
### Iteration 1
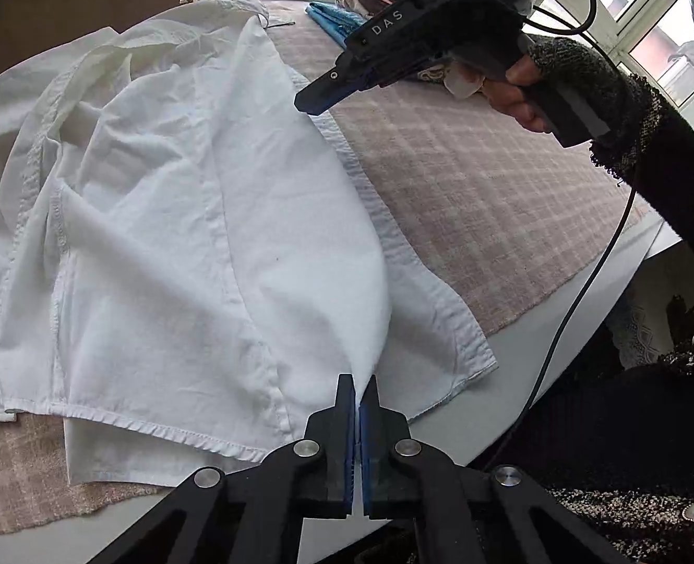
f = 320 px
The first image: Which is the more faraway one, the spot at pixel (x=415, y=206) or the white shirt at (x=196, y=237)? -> The spot at pixel (x=415, y=206)
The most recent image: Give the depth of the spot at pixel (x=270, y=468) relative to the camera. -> 6.8 centimeters

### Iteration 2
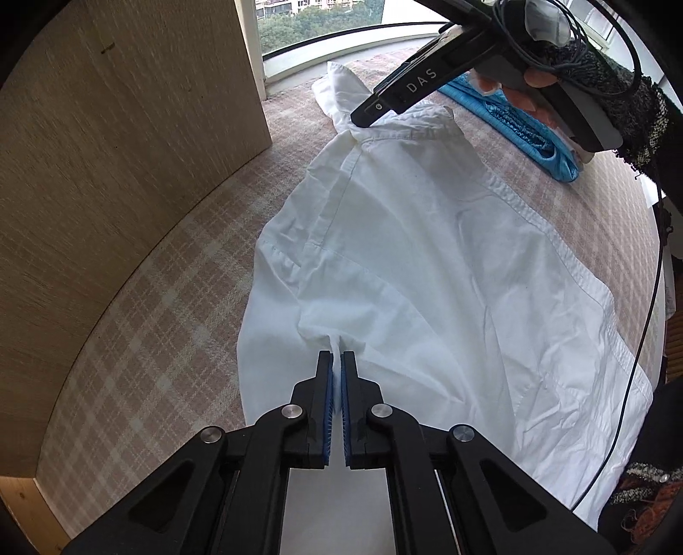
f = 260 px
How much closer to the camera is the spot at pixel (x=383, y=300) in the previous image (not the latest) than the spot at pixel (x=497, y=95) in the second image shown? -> 3.9 centimeters
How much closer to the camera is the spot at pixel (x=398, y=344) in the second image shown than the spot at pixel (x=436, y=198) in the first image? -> 14.2 centimeters
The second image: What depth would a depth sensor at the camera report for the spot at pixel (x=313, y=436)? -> 6.7 centimeters
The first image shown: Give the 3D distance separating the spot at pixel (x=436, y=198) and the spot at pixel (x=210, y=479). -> 26.8 centimeters
